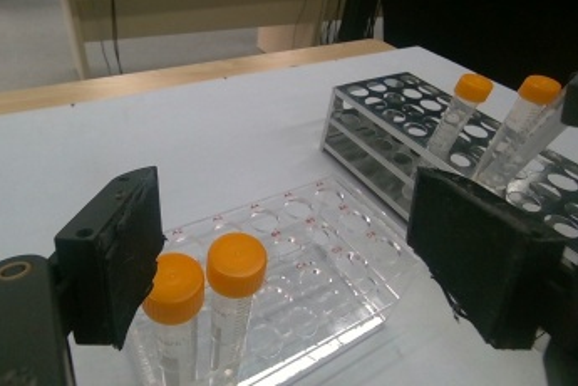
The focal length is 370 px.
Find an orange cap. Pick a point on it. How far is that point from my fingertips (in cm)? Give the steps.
Where the fingertips would meet: at (280, 191), depth ~ 11.2 cm
Orange cap: at (237, 260), depth ~ 12.3 cm
Ahead = object depth - fingertip depth = 12.3 - 11.2 = 1.1 cm
Right of the fingertips ~ -1.4 cm
Down from the fingertips ~ 2.4 cm
Distance = sqrt(ahead**2 + right**2 + down**2) = sqrt(1.1**2 + (-1.4)**2 + 2.4**2) = 3.0 cm
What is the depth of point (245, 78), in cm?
51.1
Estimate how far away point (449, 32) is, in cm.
123.6
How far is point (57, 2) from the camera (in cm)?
298.9
